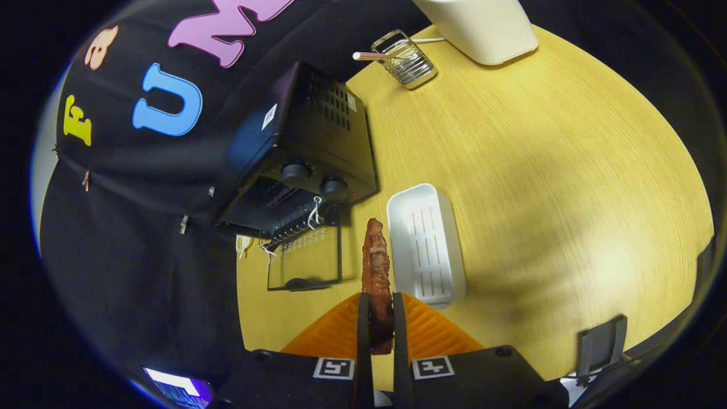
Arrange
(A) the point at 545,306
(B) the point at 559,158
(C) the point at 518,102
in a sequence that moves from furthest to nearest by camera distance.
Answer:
(C) the point at 518,102, (B) the point at 559,158, (A) the point at 545,306

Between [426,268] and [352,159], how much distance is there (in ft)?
0.665

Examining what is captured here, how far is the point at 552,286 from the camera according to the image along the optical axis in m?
0.174

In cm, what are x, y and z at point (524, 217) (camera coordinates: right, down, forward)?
(17.4, 1.7, 21.9)

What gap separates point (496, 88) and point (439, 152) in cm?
14.9

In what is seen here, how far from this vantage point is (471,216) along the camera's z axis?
26.6 cm

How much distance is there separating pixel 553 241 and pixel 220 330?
147.6 centimetres

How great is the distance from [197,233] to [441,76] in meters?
1.319

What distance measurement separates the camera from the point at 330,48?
580mm

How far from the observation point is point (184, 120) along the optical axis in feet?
2.204

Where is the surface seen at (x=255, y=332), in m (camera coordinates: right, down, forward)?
(-0.347, 0.461, 0.598)

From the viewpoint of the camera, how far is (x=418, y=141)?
1.176 feet

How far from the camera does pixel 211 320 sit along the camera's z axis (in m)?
0.962

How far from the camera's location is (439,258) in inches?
9.67

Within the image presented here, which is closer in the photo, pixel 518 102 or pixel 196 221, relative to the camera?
pixel 518 102

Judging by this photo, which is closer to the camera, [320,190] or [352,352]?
[352,352]

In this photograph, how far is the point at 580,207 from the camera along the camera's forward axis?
0.172m

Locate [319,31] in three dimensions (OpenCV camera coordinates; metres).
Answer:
(-0.142, -0.578, 0.519)

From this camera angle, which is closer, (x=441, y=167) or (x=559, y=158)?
(x=559, y=158)

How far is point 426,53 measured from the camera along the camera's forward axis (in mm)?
405

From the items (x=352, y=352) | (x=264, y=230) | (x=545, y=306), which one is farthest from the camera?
(x=264, y=230)

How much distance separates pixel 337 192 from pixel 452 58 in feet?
1.182

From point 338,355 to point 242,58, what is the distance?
0.842 metres
